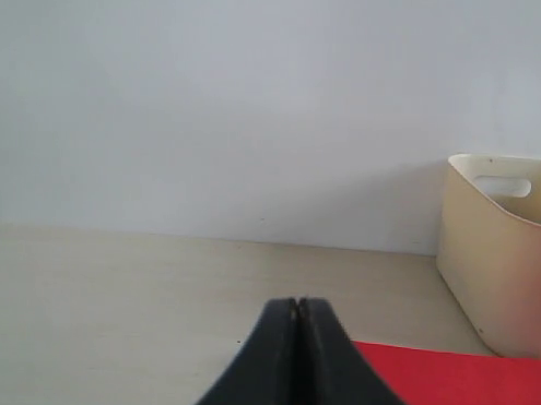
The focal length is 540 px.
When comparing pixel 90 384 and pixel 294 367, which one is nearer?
pixel 294 367

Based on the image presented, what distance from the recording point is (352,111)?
64.8cm

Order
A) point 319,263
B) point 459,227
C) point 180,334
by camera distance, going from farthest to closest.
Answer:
point 319,263
point 459,227
point 180,334

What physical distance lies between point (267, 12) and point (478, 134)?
0.294 metres

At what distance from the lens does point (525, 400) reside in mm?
447

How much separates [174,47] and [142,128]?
0.350 feet

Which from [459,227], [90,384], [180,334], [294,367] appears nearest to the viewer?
[294,367]

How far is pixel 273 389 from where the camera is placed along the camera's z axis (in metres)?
0.080

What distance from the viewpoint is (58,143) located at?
0.678 m

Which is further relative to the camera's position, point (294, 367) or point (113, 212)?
point (113, 212)

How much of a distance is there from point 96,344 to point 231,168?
0.272 m

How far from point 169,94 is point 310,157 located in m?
0.187

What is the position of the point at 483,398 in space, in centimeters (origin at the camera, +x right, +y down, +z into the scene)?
(17.7, 16.3, 44.5)

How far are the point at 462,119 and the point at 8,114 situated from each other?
1.801 feet

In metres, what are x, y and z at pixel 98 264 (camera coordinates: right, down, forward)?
(-0.196, 0.071, 0.631)

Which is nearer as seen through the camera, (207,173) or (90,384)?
(90,384)

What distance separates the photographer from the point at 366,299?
593 mm

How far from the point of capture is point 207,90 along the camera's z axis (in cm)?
64.3

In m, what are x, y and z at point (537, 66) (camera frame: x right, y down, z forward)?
(0.310, -0.159, 0.615)

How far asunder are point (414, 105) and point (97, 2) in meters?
0.382

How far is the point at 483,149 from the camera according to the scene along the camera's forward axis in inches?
26.03

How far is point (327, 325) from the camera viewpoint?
0.101 metres

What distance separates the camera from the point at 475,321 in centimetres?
54.5
